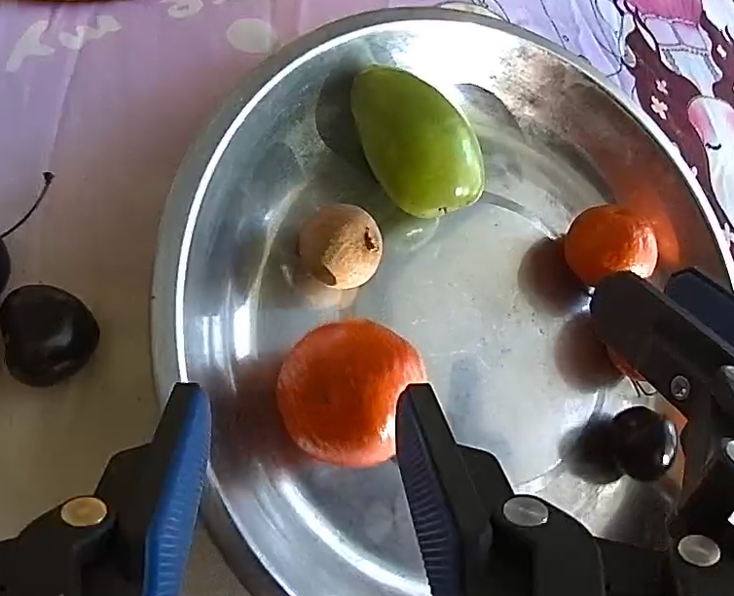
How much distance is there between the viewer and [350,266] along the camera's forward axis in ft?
0.580

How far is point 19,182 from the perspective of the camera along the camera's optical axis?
160 mm

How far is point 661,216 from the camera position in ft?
0.795

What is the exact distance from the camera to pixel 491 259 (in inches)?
8.68

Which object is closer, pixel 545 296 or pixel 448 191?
pixel 448 191

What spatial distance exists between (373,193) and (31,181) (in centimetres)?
11.5

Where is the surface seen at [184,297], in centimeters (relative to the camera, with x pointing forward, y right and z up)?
(14.3, -4.5, 0.0)

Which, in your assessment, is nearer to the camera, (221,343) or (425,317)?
(221,343)

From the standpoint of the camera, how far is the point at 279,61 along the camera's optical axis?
17.1cm

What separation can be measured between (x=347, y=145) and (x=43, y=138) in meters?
0.105

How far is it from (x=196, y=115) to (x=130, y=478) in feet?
0.457

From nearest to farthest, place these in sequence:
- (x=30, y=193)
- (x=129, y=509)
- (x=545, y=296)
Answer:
(x=129, y=509), (x=30, y=193), (x=545, y=296)

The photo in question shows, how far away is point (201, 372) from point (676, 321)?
0.380ft

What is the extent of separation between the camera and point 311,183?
0.196 m

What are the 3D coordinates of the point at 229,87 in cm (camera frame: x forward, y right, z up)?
(19.5, -4.7, 7.4)

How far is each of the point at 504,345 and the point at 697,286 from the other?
3.01 inches

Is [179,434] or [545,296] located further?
[545,296]

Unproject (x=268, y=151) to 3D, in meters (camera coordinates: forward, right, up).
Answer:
(0.179, -0.030, 0.046)

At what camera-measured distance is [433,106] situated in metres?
0.188

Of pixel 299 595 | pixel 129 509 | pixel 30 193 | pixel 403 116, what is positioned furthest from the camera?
pixel 403 116

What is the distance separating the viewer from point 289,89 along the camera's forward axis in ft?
0.581

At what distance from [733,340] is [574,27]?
0.208 metres

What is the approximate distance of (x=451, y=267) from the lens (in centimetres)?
21.3
